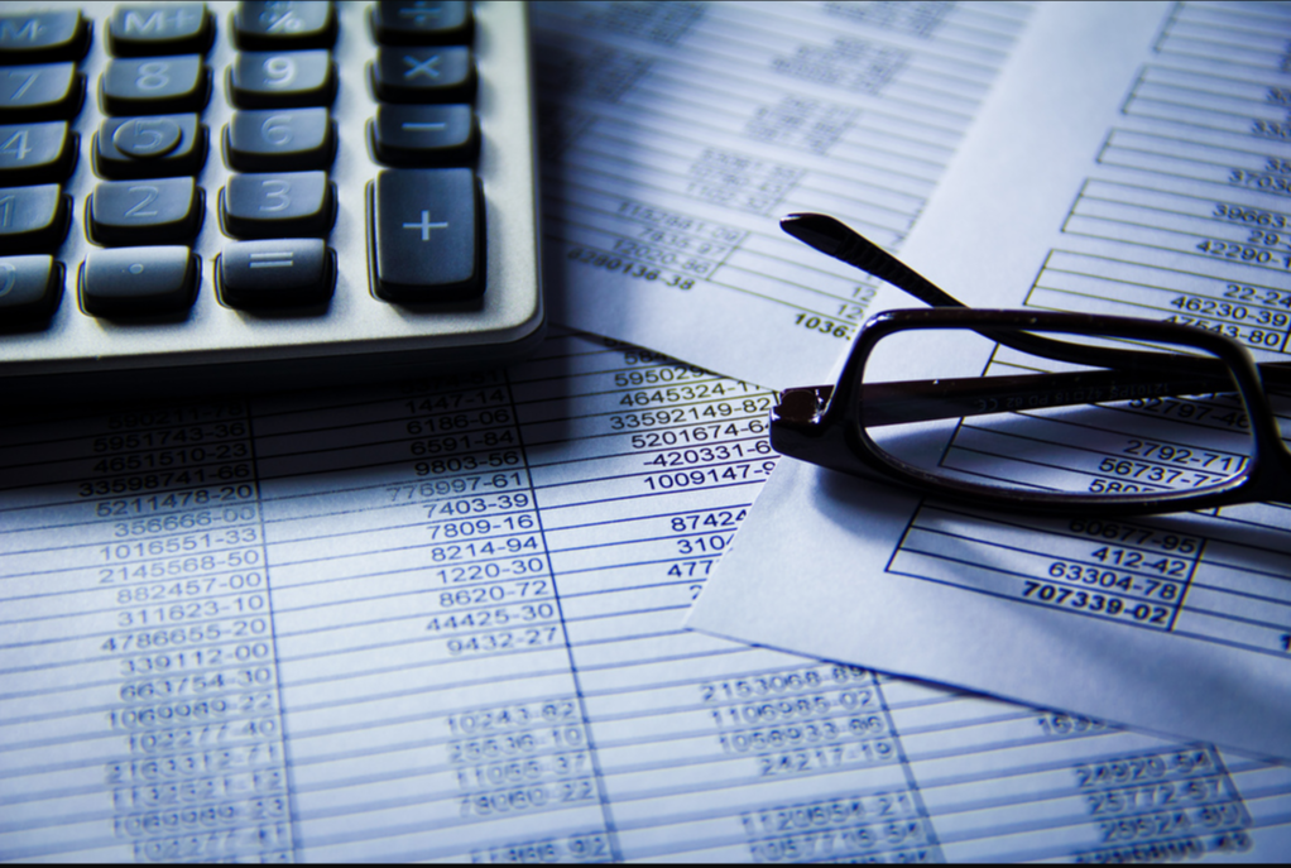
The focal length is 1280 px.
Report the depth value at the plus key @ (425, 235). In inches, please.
Around 6.8 inches
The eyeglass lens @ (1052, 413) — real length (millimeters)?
Around 50 millimeters
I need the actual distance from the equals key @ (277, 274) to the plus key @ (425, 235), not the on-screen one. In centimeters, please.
Around 2.0 centimeters
